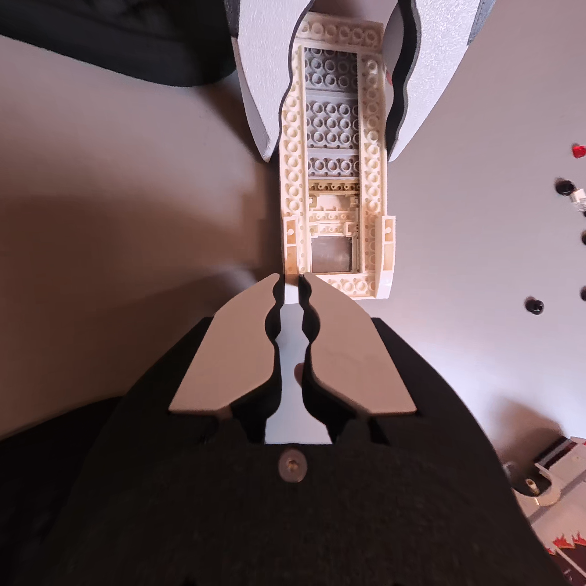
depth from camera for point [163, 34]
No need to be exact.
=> 12 centimetres.
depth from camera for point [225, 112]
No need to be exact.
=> 15 centimetres.
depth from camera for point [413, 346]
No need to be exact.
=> 17 centimetres.
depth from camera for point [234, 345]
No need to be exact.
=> 8 centimetres.
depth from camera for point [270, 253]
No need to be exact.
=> 16 centimetres.
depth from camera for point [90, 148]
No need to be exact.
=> 14 centimetres.
